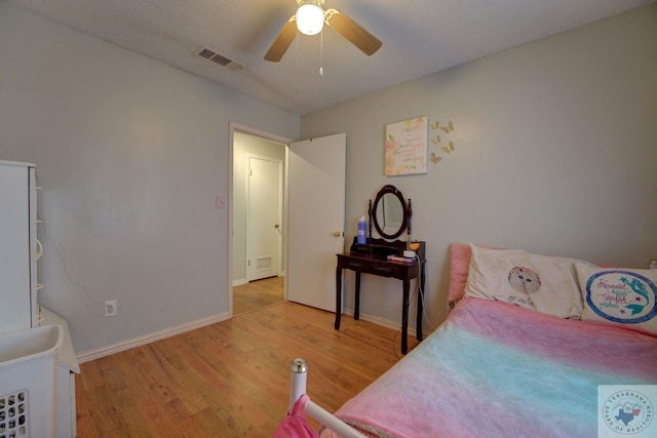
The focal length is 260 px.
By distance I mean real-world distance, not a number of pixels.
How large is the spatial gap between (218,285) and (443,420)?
240 cm

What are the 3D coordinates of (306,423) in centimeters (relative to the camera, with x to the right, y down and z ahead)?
(-5, 49, 62)

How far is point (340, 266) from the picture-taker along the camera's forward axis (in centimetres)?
259

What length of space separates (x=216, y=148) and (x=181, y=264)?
3.78 feet

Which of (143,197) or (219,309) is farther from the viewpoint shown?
(219,309)

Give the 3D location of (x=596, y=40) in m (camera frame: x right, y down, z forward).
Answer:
(1.72, -1.15, 1.68)

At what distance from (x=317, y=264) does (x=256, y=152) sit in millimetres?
2175

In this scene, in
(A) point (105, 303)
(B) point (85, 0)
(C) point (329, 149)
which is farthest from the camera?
(C) point (329, 149)

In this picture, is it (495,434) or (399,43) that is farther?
(399,43)

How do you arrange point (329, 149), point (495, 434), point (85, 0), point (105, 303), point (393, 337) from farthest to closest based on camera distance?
point (329, 149) > point (393, 337) > point (105, 303) > point (85, 0) > point (495, 434)

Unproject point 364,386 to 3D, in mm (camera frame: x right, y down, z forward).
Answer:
(240, 1101, 1721)

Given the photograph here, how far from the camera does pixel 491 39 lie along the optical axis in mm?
1861

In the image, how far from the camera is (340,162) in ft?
9.48

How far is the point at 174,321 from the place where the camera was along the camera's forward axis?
2.35 meters

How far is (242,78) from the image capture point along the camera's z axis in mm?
2455

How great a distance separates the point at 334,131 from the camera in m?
3.07

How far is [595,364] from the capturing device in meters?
1.05

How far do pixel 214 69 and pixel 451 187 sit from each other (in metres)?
2.33

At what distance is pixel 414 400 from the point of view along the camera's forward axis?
2.64ft

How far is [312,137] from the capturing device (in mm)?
3301

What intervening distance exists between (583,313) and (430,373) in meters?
1.17

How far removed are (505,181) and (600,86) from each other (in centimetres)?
75

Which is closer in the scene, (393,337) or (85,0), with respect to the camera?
(85,0)
